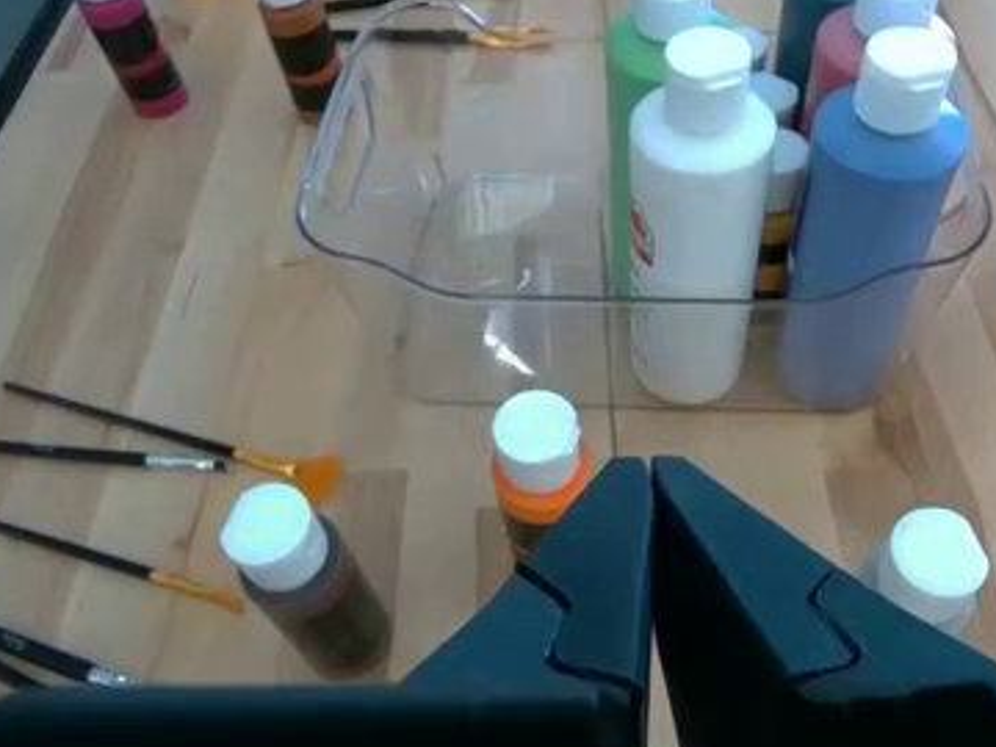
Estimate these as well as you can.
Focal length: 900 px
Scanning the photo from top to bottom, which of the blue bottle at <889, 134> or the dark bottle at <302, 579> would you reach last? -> The dark bottle.
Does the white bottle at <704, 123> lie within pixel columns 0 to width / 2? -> No.
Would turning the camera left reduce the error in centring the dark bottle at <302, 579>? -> Yes.
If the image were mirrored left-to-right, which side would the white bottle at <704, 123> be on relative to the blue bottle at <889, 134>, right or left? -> Right.
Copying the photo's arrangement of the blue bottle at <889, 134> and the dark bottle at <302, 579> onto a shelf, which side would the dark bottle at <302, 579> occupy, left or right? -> Left.
